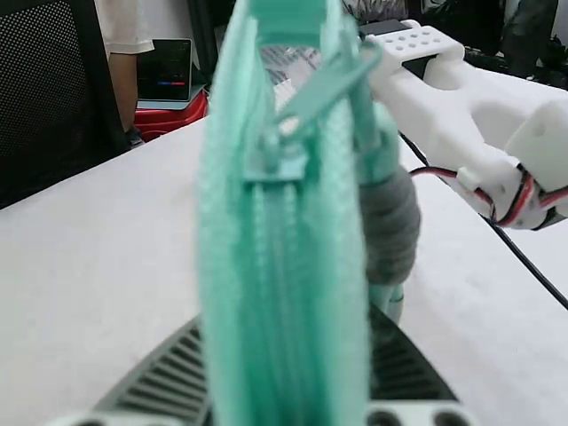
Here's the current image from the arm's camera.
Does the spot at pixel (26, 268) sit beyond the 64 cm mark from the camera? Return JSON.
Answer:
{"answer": false}
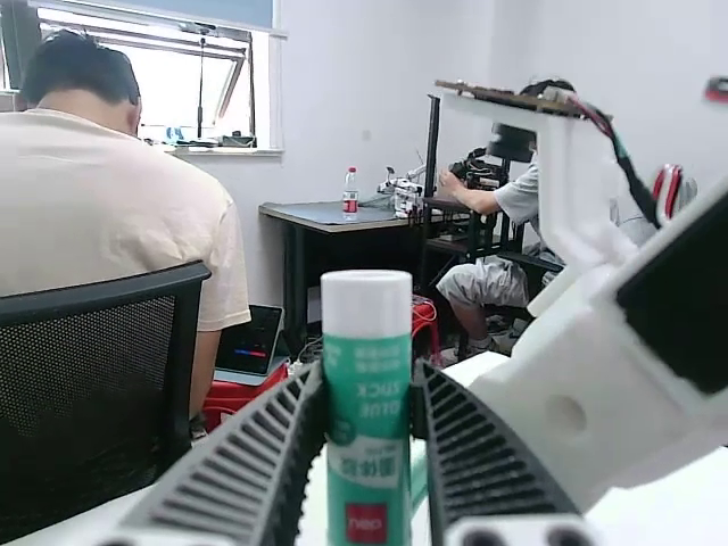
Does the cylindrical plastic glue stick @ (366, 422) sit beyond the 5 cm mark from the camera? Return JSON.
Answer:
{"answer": true}
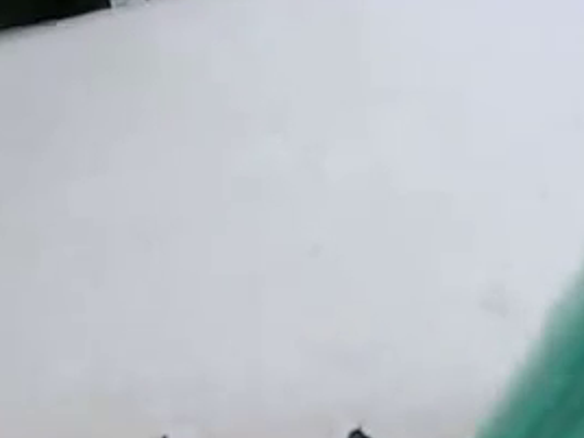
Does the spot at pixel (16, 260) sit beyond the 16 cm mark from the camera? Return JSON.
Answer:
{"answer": true}
